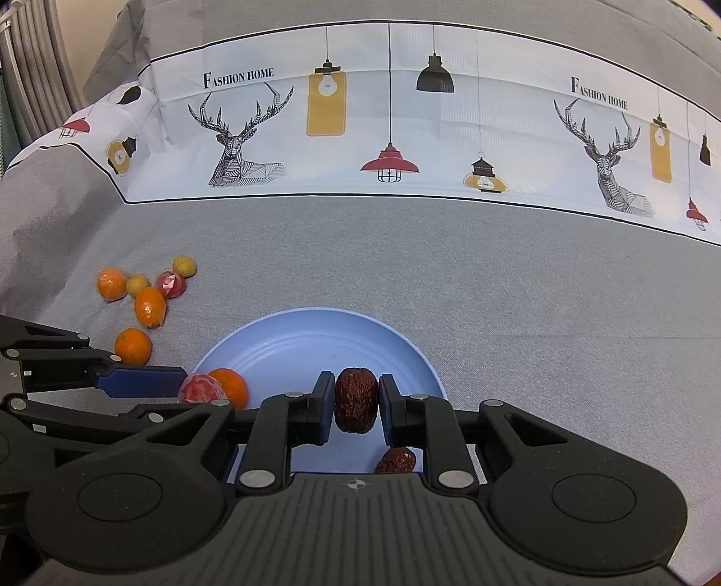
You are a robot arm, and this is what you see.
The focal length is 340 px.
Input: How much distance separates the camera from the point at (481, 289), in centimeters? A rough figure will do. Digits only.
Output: 31
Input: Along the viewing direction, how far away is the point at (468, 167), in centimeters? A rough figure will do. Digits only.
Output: 45
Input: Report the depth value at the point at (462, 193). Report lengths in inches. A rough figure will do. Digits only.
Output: 17
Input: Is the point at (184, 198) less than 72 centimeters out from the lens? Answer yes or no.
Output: Yes.
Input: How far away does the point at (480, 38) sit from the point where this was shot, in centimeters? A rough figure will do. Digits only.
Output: 38
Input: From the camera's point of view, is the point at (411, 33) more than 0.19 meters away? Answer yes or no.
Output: Yes.
